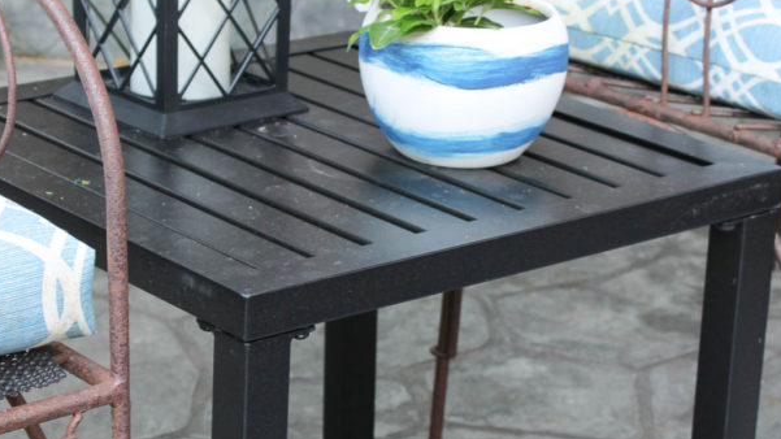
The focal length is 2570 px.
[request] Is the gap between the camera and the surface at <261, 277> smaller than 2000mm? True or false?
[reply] true
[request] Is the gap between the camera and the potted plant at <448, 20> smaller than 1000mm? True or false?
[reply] false
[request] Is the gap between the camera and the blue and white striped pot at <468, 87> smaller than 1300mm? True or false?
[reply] false
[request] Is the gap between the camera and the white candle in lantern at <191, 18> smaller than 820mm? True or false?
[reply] false
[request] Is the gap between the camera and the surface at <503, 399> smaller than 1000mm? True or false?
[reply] false
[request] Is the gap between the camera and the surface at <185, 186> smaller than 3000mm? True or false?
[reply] true
